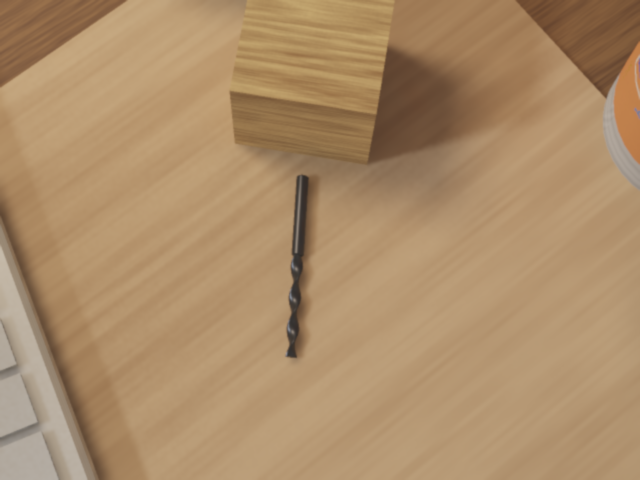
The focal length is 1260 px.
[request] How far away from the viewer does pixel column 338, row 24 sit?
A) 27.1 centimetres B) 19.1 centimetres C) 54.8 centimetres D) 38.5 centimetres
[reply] D
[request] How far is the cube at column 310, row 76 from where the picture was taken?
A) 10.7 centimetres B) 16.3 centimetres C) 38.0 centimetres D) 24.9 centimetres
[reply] C
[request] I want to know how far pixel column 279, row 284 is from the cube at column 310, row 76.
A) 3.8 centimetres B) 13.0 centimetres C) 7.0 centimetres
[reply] C
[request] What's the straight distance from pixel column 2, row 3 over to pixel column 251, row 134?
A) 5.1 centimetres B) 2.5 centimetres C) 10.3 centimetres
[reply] C
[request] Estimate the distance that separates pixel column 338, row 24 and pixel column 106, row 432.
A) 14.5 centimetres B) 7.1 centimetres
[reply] A
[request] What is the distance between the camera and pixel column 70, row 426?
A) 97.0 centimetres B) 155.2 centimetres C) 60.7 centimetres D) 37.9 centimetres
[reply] D
